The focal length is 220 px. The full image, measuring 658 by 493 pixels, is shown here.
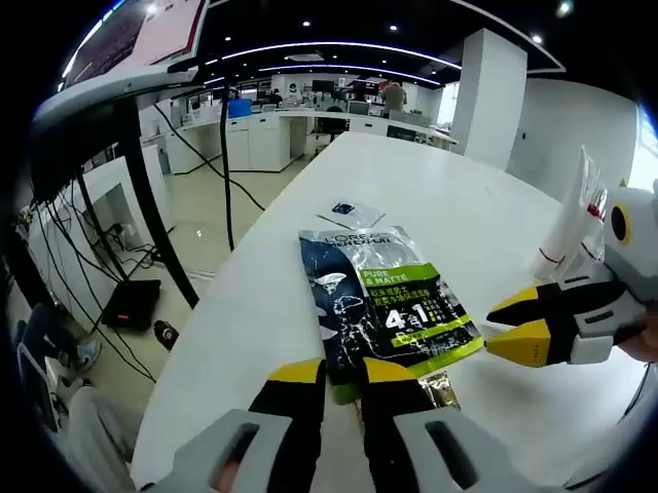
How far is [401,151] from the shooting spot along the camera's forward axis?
625mm

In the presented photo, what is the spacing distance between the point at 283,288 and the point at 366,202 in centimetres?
17.9

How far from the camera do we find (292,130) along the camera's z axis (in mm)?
2282

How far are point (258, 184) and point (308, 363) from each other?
223.8cm

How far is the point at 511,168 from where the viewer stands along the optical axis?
2246mm

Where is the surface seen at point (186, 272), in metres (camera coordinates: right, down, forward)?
(-0.924, 0.078, 1.083)

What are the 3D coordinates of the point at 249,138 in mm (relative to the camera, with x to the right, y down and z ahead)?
(-1009, -1372, 2019)

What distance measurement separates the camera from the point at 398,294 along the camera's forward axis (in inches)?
6.48

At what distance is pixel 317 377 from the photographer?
0.278 ft

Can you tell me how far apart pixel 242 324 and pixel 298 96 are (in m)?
5.48

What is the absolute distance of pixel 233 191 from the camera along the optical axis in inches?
74.38

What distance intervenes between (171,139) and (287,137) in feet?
5.66

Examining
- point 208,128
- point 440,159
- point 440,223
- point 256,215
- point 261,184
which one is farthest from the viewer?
point 208,128

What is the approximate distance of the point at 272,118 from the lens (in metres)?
1.89

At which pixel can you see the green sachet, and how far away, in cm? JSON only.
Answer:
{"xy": [396, 308], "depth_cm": 15.4}

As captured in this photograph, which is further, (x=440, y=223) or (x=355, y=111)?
(x=355, y=111)

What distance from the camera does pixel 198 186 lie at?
202.1 cm

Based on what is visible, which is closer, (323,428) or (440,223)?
(323,428)
